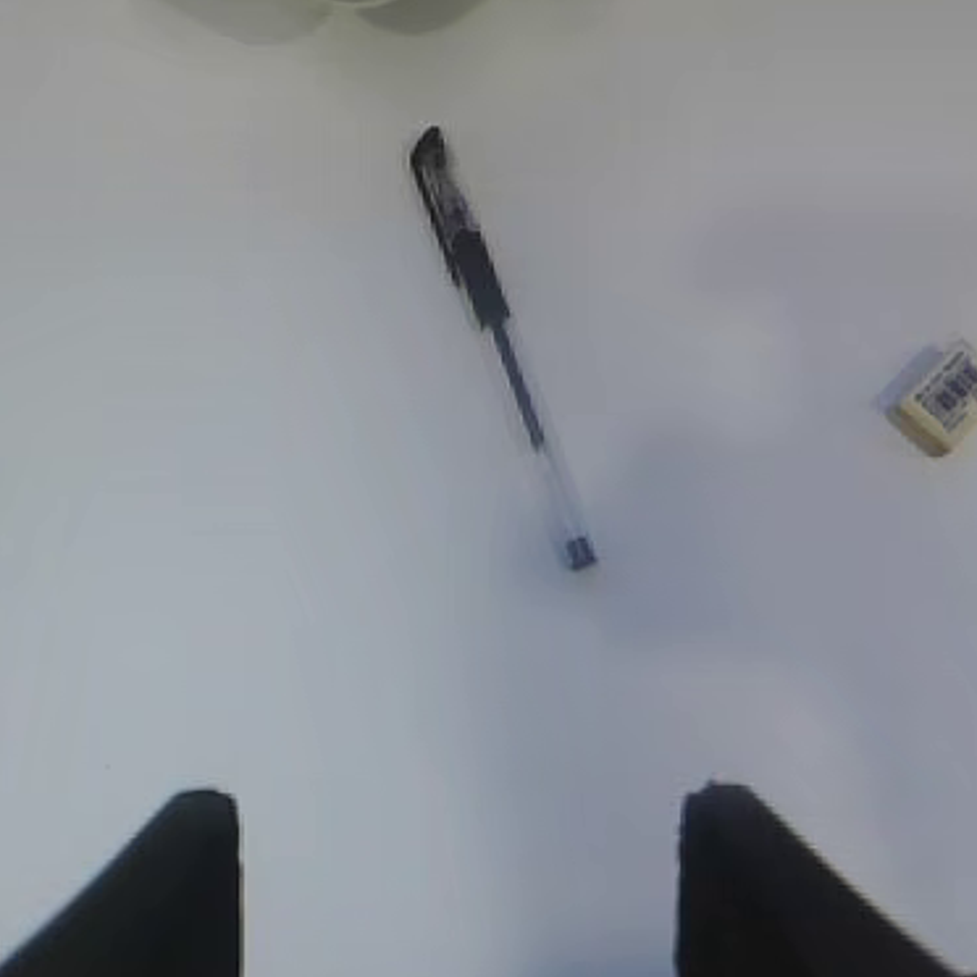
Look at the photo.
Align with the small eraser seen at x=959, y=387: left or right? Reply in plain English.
The side of the gripper that the small eraser seen at x=959, y=387 is on is the right.
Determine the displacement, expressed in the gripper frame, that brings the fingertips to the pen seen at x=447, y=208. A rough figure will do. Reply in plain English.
My fingers reach the pen seen at x=447, y=208 once I move 2 millimeters left, 23 millimeters up and 325 millimeters forward.
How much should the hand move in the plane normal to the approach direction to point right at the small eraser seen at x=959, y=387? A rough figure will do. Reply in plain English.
In the end effector's frame, pointing the fingers straight at the small eraser seen at x=959, y=387 calls for a shift of 160 millimeters right and 30 millimeters down.
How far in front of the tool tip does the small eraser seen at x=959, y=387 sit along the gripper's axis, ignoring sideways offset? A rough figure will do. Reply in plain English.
The approach depth from the fingertips to the small eraser seen at x=959, y=387 is about 301 millimeters.
